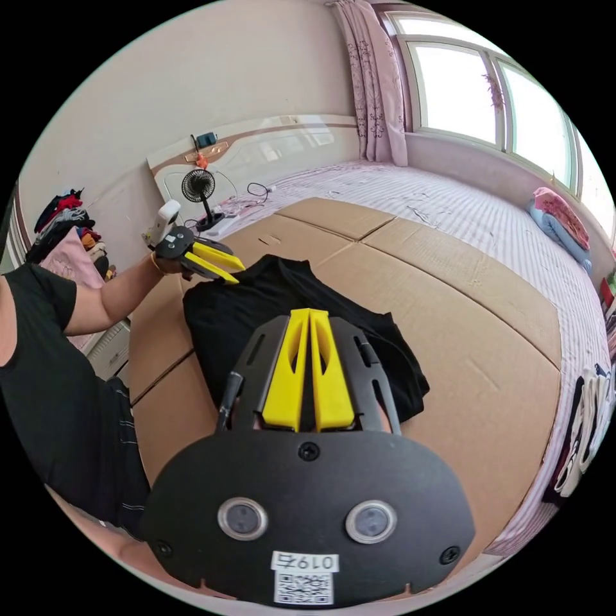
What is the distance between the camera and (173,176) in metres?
0.957

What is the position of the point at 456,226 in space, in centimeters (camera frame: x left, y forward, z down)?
(-76.2, 69.3, -45.3)

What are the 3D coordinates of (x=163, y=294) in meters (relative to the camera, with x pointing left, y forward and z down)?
(0.651, 0.633, -0.082)

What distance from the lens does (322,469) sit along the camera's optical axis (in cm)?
4.0

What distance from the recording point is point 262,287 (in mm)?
471

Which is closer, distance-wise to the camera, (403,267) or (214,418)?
(214,418)

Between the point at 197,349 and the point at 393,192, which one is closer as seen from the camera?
the point at 197,349

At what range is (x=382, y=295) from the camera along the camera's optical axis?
44.3 centimetres

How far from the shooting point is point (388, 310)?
41.0cm

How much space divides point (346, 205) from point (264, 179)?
1.156 meters

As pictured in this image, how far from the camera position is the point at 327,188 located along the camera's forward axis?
1.254 metres

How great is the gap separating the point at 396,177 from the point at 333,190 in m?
0.769

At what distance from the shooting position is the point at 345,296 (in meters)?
0.460

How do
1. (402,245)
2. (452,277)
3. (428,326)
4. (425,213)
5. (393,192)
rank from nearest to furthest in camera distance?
(428,326)
(452,277)
(402,245)
(425,213)
(393,192)

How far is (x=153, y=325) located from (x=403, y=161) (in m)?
2.973

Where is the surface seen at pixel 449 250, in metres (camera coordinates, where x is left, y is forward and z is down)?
(-0.511, 0.525, -0.229)

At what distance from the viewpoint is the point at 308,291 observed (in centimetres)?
43.3

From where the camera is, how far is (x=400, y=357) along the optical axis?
0.291 m

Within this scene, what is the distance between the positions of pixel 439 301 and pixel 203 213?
1763 millimetres

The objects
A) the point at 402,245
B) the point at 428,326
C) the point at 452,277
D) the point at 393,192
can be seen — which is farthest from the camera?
the point at 393,192

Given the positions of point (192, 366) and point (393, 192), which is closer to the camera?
point (192, 366)

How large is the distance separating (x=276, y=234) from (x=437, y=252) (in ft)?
2.196

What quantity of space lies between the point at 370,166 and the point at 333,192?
1.190 metres
